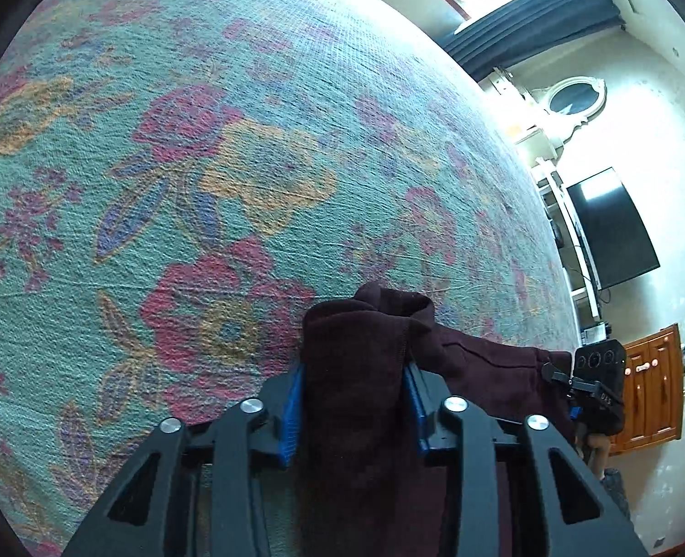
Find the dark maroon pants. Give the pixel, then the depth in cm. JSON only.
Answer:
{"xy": [355, 387], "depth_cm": 9.5}

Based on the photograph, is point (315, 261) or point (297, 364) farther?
point (315, 261)

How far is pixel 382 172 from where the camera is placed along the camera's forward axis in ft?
0.634

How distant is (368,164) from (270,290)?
0.124 meters

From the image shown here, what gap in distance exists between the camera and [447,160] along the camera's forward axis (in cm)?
30.4

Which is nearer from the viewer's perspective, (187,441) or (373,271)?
(187,441)

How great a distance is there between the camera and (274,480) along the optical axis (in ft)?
0.263

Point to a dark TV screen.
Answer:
[612,231]

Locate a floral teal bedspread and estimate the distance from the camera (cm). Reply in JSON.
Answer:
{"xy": [242, 168], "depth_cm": 11.7}

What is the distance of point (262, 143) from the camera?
0.129m

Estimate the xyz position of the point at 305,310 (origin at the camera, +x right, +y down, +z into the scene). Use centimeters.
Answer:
(-1.5, 1.3, 11.5)

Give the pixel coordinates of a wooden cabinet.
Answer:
(652, 387)

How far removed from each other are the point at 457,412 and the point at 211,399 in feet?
0.253

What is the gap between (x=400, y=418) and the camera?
0.097m

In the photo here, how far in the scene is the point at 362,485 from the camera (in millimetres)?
88

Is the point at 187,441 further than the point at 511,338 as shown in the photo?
No

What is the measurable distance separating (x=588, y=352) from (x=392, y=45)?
0.625 m

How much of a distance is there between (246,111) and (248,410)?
0.146 metres

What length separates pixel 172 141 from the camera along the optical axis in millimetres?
97

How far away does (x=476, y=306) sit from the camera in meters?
0.220

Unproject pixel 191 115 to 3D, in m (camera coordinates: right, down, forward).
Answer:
(-0.075, -0.080, 0.106)
